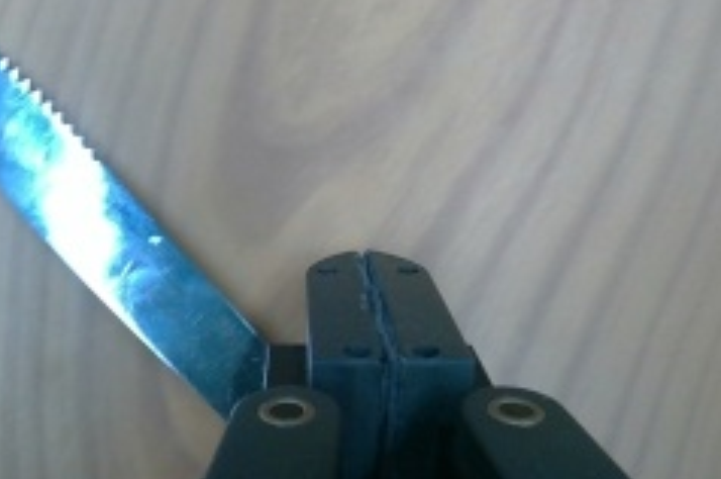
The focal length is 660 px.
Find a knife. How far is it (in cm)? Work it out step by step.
Position in the image: (74, 204)
Edges: (9, 203), (81, 138)
Apparent size = √((81 - 9)² + (203 - 138)²) = 97 px
True size ≈ 1.6 cm
Distance = focal length · true size / apparent size = 660 · 1.6 / 97 = 10.9 cm
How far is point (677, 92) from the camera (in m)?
0.109
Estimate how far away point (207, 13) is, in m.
0.107
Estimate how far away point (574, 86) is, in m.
0.109
